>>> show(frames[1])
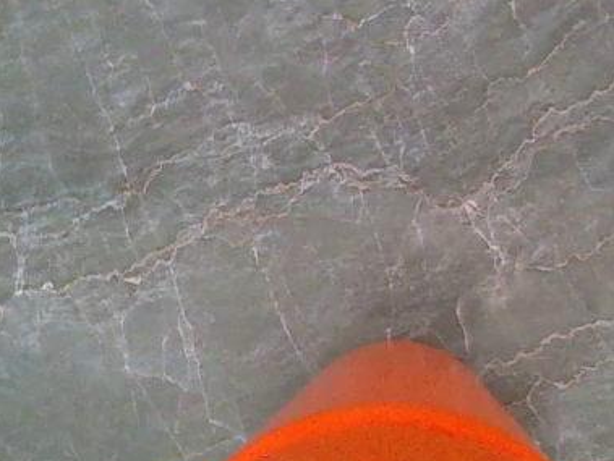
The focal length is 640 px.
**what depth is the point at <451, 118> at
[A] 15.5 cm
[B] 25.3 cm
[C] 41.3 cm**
A

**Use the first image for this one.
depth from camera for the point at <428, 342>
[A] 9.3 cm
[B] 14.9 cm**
B

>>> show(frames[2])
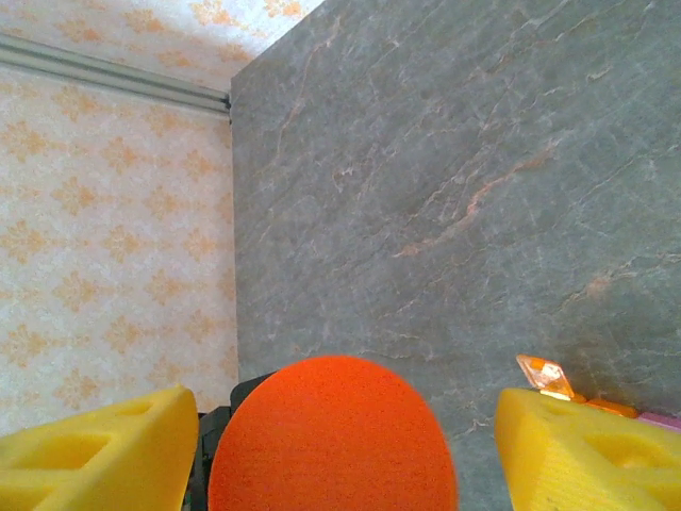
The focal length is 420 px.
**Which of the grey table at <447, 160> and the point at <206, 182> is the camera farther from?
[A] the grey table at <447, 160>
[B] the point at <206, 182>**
B

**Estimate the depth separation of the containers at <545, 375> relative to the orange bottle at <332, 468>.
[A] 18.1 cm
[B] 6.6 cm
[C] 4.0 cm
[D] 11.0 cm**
A

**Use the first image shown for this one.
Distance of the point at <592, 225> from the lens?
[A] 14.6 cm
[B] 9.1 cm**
A

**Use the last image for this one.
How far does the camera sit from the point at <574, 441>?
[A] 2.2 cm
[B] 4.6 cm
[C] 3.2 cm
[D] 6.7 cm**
D

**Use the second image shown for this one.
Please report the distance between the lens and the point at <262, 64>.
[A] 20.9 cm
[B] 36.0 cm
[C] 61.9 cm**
C

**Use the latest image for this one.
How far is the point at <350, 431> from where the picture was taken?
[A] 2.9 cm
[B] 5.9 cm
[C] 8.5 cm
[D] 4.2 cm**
C

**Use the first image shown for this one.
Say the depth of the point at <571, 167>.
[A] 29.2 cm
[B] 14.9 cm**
B

